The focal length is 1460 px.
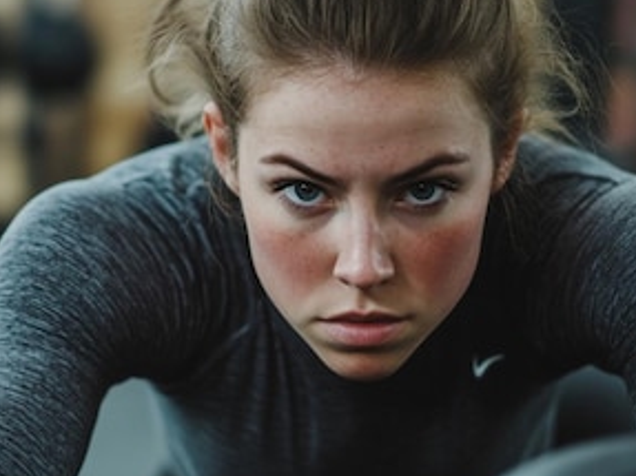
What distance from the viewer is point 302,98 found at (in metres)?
0.77

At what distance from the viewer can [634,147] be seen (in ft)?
13.2

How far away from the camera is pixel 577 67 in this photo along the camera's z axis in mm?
1002

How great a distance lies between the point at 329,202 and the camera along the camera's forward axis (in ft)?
2.53

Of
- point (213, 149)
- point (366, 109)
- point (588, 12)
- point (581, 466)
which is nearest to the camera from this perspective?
point (581, 466)

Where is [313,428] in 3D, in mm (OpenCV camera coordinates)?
(-3, 127, 975)

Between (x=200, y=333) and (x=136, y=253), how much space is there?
7 cm

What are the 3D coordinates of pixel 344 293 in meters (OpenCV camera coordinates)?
(0.01, 0.03, 0.78)

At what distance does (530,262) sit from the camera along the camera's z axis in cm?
95

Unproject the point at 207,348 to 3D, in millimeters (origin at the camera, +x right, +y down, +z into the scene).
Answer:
(-72, 72, 954)

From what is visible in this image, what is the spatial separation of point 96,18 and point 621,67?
2522 millimetres

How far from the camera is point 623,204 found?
3.02 feet

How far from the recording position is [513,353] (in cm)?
98

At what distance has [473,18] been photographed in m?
0.82

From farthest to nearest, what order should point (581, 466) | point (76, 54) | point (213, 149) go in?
point (76, 54) > point (213, 149) > point (581, 466)

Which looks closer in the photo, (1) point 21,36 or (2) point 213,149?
(2) point 213,149

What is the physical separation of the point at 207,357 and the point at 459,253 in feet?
0.75

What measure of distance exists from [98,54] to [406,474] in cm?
339

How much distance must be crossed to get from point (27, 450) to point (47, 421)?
0.08 feet

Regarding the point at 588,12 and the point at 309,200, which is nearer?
the point at 309,200

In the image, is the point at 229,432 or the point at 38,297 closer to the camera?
the point at 38,297

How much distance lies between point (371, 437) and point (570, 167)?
0.74ft

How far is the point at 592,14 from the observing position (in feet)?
9.42
